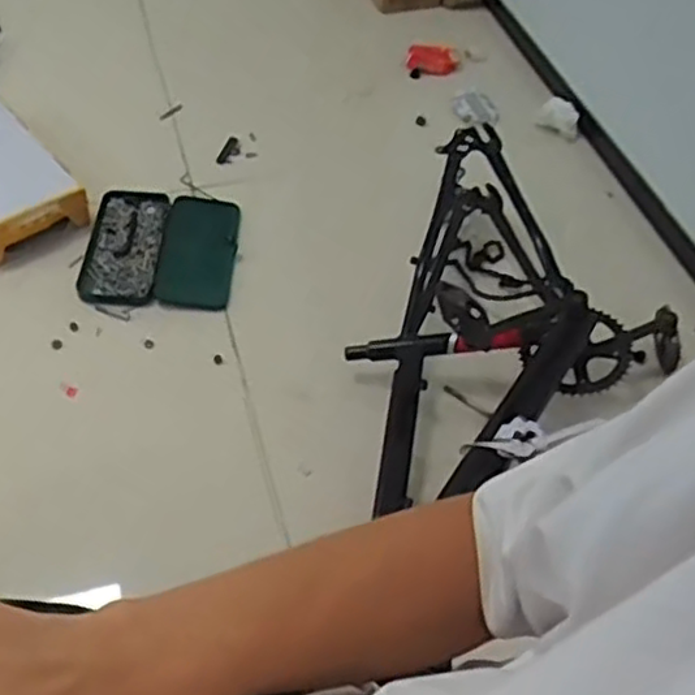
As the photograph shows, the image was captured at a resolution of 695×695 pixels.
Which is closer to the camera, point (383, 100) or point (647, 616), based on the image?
point (647, 616)

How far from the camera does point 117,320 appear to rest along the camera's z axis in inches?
50.83

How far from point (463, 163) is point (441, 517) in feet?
3.73

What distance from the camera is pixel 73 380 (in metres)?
1.23

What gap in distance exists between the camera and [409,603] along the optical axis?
38.9cm

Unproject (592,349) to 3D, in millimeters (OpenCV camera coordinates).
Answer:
(363, 2, 1252)

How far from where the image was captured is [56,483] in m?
1.18

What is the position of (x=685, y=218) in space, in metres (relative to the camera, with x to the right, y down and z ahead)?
(0.574, -0.221, 1.436)

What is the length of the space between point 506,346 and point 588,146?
2.013 feet

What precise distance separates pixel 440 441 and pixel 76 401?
54.3 cm

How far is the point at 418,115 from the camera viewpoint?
1657 mm

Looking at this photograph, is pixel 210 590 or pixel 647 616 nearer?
pixel 647 616

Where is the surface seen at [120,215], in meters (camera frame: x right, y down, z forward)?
(-0.395, -0.230, 1.430)

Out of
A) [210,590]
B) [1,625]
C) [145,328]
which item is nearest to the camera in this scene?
[1,625]

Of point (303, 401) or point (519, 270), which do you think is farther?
point (519, 270)

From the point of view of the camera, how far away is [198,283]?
1.35 metres

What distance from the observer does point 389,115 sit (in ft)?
5.38

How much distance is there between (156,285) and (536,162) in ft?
2.64

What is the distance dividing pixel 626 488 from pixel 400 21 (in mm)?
1687

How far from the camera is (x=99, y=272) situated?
1.36 metres

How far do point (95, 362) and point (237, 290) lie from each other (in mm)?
264

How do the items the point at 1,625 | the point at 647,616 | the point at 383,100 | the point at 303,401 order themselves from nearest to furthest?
the point at 647,616, the point at 1,625, the point at 303,401, the point at 383,100

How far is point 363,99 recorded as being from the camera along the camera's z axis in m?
1.65
